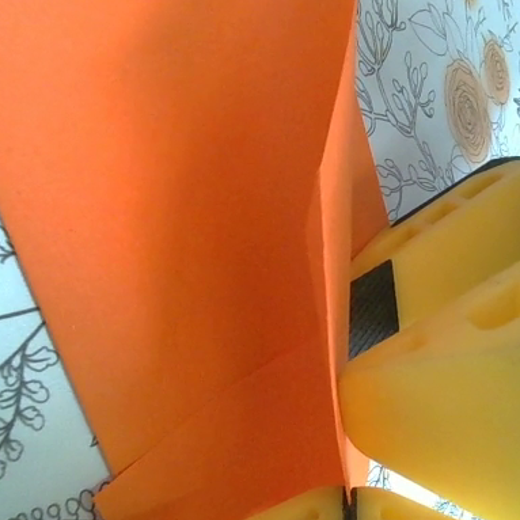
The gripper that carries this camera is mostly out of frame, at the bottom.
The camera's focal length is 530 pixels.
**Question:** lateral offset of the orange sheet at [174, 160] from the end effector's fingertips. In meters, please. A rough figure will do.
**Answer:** 0.03 meters to the left.

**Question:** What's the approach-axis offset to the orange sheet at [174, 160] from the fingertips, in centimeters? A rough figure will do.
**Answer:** About 3 centimeters.

